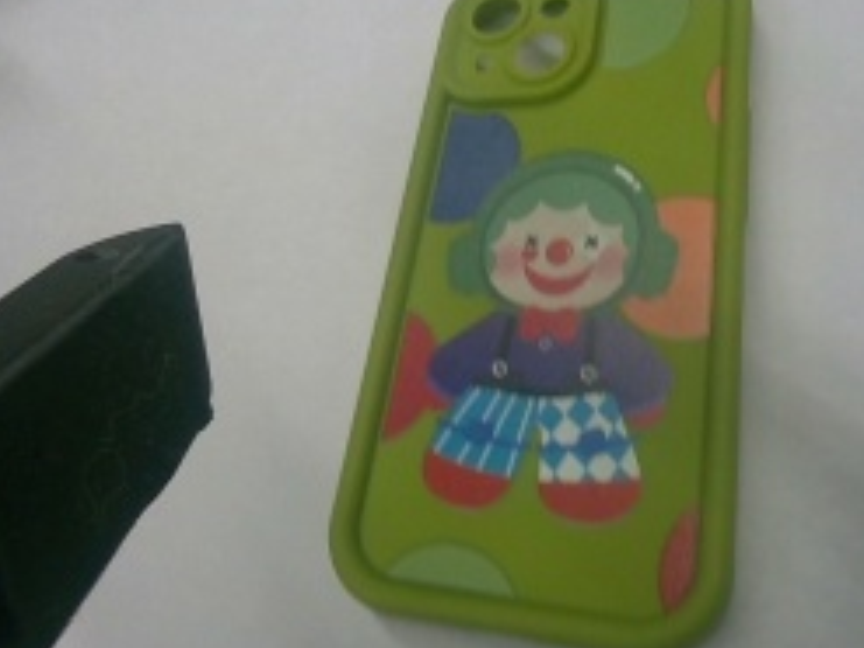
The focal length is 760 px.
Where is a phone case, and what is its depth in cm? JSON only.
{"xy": [536, 499], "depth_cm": 13.8}
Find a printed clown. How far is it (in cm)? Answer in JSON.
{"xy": [554, 376], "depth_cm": 14.7}
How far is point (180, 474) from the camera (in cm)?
17.5
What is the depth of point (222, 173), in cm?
21.1
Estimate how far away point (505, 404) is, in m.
0.148
